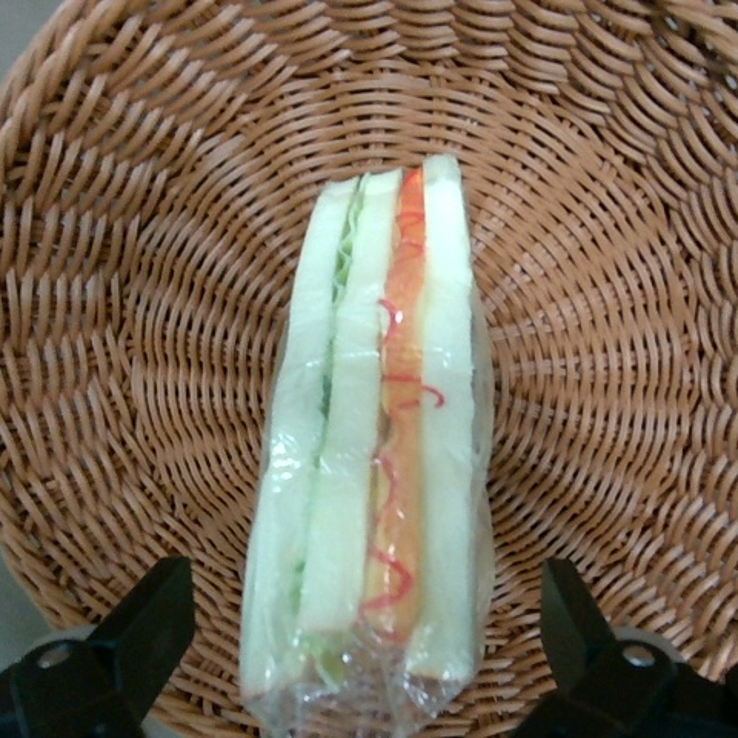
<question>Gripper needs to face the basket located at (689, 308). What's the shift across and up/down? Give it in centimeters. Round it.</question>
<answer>To line the gripper up with the basket located at (689, 308), it should move 11 cm to the right and 7 cm up.</answer>
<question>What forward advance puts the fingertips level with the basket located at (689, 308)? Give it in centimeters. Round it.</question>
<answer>The approach-axis offset between the TCP and the basket located at (689, 308) is 6 cm.</answer>
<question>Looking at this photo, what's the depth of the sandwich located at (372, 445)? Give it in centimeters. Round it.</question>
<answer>Along the camera's viewing axis, the sandwich located at (372, 445) is 14 cm out.</answer>
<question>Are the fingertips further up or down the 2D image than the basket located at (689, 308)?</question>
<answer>In the 2D image, the fingertips appear further down.</answer>
